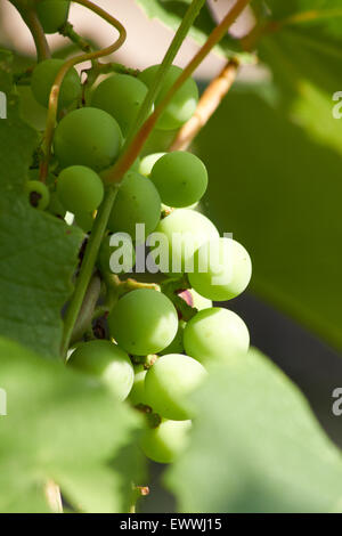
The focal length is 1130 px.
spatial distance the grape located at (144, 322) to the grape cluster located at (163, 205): 3.9 cm
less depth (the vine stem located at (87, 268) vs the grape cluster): the vine stem
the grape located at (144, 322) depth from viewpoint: 23.6 cm
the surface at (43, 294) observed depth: 22.4 cm
